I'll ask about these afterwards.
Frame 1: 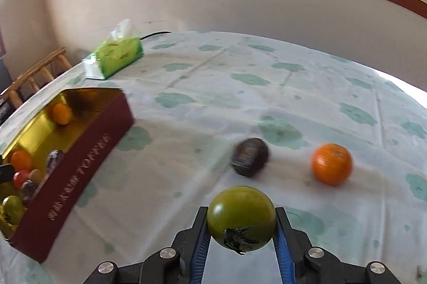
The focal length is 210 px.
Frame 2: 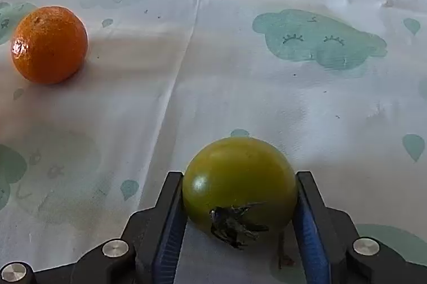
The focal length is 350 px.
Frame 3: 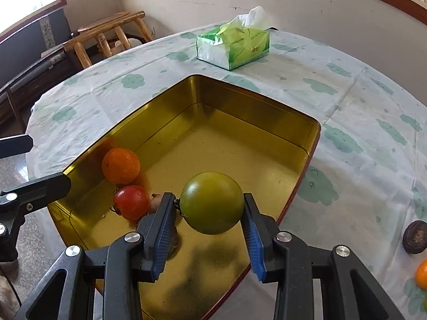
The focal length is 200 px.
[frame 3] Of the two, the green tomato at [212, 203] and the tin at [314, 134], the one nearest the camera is the green tomato.
